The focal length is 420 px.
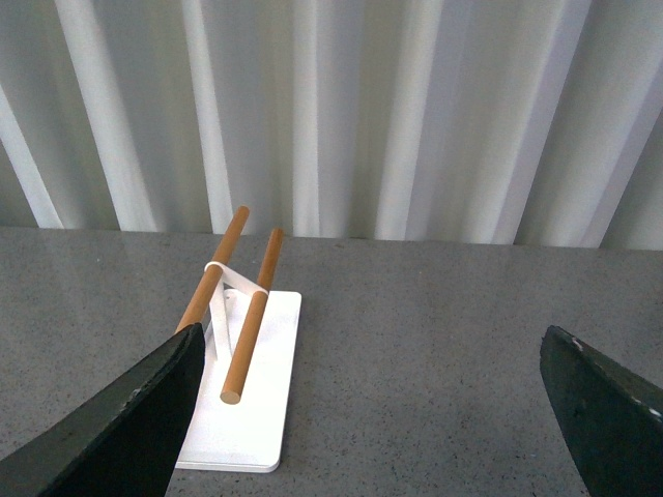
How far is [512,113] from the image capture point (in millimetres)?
590

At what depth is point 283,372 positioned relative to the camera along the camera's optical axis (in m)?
0.448

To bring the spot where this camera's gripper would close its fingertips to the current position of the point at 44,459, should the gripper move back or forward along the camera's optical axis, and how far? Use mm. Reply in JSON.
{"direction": "back", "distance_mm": 43}

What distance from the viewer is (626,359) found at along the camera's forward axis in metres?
0.487

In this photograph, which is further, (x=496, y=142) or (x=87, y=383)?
(x=496, y=142)

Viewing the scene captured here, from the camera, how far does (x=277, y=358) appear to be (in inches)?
18.25

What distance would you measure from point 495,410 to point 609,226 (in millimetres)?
490

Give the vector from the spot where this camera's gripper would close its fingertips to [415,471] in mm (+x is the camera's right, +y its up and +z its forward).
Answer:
(65, -169, 258)

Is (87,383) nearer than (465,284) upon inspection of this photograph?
Yes

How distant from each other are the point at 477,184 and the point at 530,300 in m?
0.205

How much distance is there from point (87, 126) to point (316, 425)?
0.559m

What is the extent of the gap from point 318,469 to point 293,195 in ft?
1.425

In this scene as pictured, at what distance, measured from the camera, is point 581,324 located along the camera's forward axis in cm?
53.7

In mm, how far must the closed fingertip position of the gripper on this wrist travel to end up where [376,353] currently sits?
394

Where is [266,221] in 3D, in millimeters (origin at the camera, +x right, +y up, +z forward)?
(-112, 58, 720)

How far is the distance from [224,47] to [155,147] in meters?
0.196

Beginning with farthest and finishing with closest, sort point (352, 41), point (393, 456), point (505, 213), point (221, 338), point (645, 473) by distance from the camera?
point (505, 213) → point (352, 41) → point (221, 338) → point (393, 456) → point (645, 473)

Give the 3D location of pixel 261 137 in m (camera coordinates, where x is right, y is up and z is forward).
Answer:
(-0.108, 0.182, 0.638)

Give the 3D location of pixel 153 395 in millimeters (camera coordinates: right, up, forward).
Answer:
(-33, -26, 75)

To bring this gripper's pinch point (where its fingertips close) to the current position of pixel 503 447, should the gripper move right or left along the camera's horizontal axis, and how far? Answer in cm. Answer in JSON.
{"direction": "right", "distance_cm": 15.2}

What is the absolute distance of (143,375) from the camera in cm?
7.8

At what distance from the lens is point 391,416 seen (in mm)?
407

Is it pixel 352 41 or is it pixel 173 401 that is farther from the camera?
pixel 352 41

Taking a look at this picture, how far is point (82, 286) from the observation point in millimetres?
573

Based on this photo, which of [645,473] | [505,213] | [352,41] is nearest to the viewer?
[645,473]

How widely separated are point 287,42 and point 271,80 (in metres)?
0.057

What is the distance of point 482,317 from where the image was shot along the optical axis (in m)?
0.544
